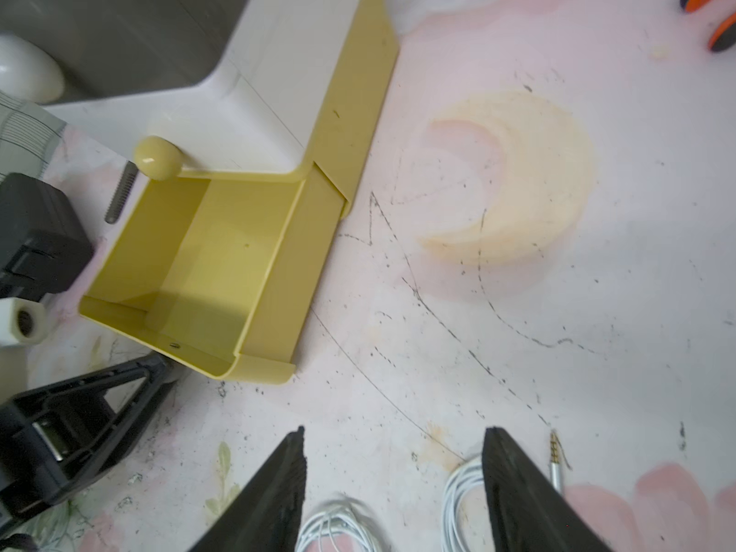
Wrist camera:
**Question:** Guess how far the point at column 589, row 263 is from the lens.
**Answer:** 0.192 m

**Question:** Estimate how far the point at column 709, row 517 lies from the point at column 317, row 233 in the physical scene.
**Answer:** 0.272 m

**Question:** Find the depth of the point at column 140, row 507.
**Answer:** 0.287 m

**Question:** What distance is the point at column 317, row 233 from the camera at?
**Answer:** 0.247 m

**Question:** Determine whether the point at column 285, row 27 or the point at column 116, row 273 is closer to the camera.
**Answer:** the point at column 285, row 27

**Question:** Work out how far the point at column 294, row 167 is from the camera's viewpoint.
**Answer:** 0.219 m

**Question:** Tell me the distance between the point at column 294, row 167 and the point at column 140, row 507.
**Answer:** 0.302 m

